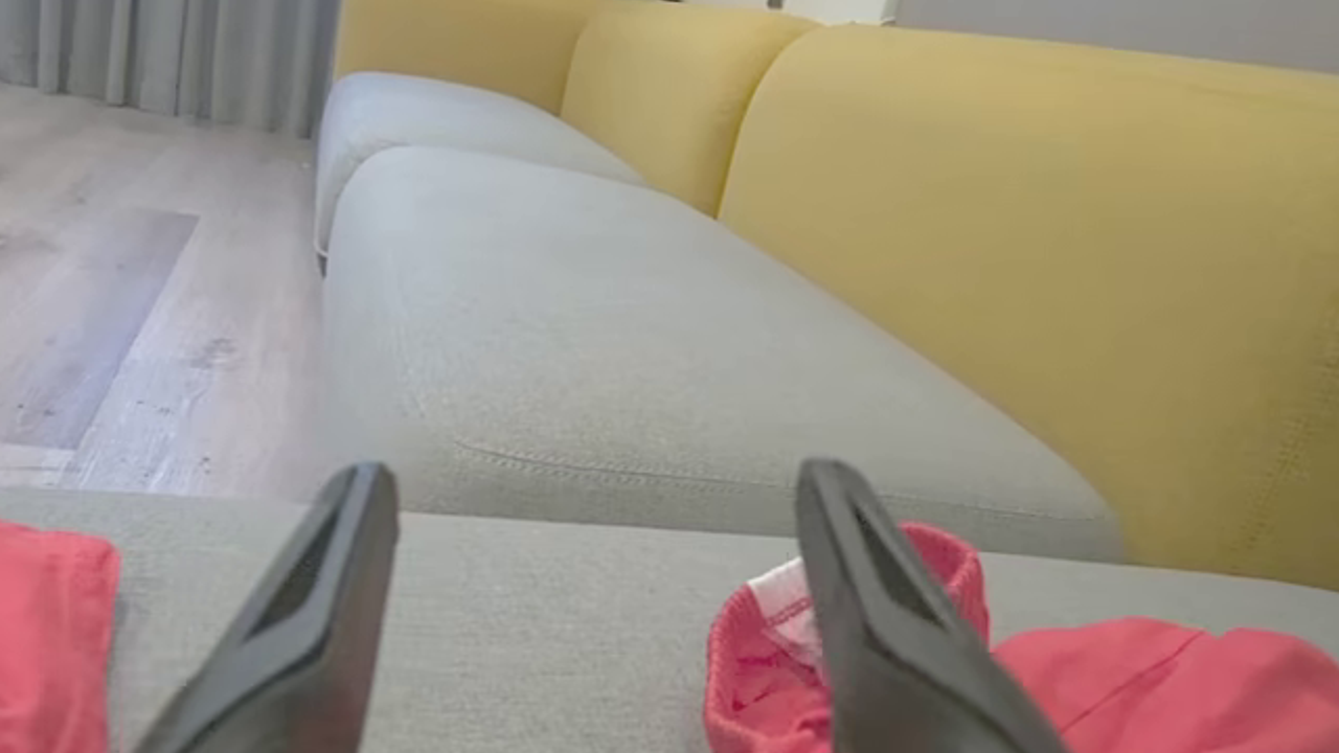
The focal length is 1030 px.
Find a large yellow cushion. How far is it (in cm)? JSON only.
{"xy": [1281, 277], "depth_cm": 71.6}
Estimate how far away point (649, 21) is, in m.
2.17
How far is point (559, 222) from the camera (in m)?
1.13
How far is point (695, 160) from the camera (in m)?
1.78
